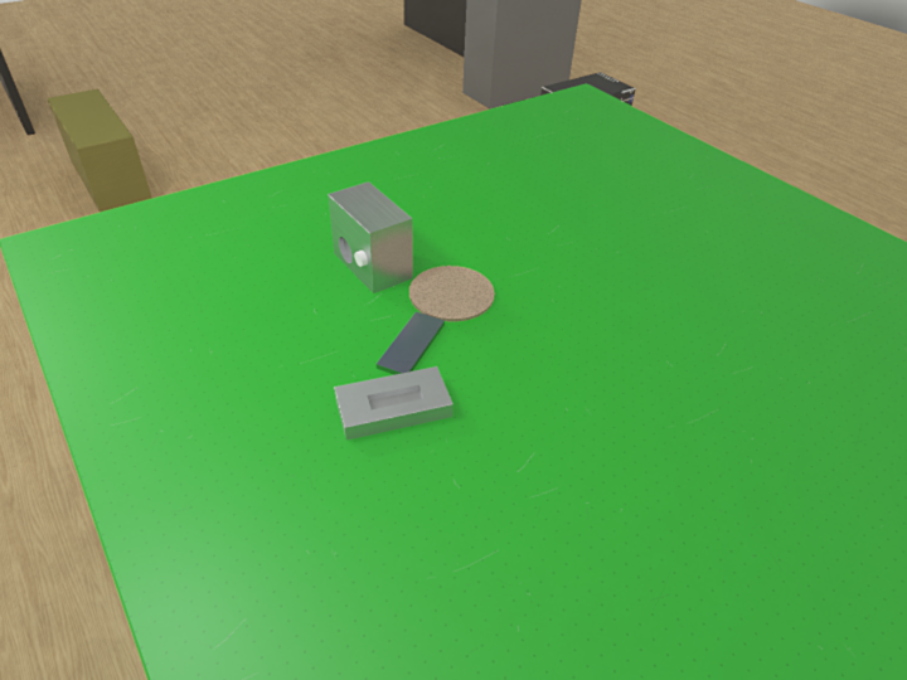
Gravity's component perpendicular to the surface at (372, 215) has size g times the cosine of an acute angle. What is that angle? Around 0°.
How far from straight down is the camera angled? Around 47°.
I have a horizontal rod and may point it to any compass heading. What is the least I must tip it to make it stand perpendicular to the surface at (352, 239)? Around 6°.
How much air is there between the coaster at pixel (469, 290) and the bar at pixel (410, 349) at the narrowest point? Around 0.4 cm.
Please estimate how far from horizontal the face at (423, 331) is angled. Around 0°.
